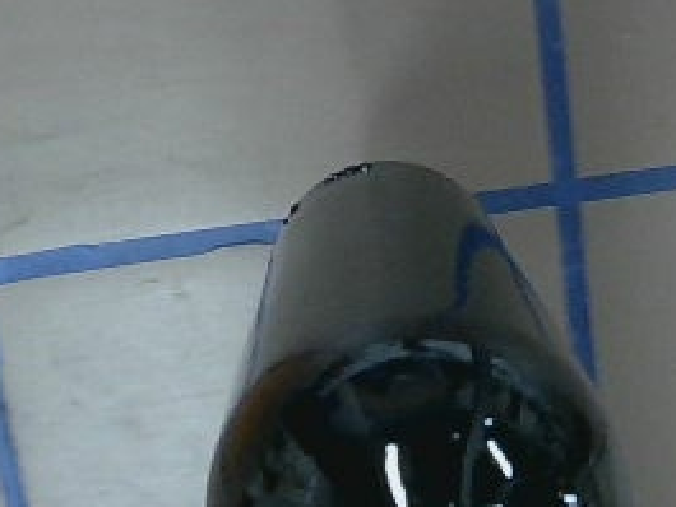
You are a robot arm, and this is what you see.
1. how about the point at (271, 398), is it farther than 0.099 m from the camera
Yep
2. Need depth of the point at (559, 398) from the camera.
0.189 m
3. Going by depth from the camera, is the point at (108, 296) the nearer one relative to the point at (350, 276)?
Nope
4. Calculate the distance from the point at (450, 220) to the point at (271, 398).
0.099 m
5. Between the point at (450, 220) and the point at (34, 42), what's closest to the camera?
The point at (450, 220)
6. the camera and the point at (167, 228) more than 0.9 m apart?
Nope
7. what is distance between the point at (34, 42) and the point at (350, 276)
0.265 m
8. From the point at (167, 228), how far is the point at (559, 398)?
0.302 m
